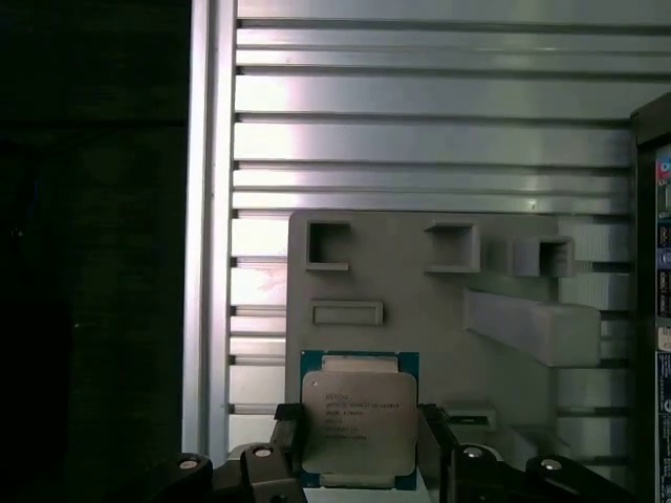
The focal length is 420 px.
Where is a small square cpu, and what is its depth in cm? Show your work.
Location: (358, 395)
Endpoints: (307, 419), (416, 421)
Apparent span = √((416 - 307)² + (421 - 419)²) = 109 px
Actual span ≈ 4.0 cm
Depth = focal length × actual span / apparent span = 420 × 4.0 / 109 = 15.4 cm
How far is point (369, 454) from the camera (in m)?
0.151
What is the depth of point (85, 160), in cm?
117.8
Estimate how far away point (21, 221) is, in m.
1.131
